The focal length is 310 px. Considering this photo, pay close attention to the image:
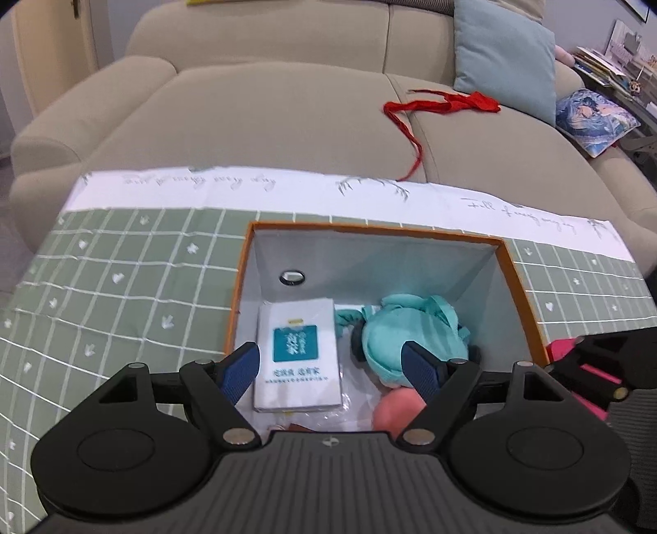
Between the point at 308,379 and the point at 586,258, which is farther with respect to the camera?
the point at 586,258

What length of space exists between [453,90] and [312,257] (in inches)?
34.20

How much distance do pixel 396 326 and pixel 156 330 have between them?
23.0 cm

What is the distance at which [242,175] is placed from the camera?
1.387 ft

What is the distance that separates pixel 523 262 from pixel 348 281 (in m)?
0.28

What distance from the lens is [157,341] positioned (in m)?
0.26

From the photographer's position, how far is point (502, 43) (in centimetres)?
66.2

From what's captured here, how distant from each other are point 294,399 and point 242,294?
92 mm

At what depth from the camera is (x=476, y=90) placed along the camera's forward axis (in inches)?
29.09

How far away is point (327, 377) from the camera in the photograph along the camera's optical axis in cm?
22.6

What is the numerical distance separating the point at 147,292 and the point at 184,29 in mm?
1009

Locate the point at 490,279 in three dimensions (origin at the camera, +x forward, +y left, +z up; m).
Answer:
(0.243, -0.142, -0.005)

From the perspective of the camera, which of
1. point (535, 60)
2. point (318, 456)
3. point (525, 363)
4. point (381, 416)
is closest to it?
point (318, 456)

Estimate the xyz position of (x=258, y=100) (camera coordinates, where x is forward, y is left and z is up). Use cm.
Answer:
(59.3, 15.9, 38.7)

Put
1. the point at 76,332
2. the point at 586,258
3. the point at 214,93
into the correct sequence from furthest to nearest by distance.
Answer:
the point at 214,93 → the point at 586,258 → the point at 76,332

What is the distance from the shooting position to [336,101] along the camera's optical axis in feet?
1.99

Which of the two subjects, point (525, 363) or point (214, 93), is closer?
point (525, 363)

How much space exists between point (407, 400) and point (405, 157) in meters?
0.44

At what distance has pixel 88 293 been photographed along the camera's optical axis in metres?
0.28

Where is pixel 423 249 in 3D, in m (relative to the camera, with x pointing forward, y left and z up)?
(0.233, -0.074, 0.019)

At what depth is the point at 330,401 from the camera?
0.22m

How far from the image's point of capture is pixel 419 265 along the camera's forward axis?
0.814 ft

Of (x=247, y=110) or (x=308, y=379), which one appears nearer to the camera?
(x=308, y=379)
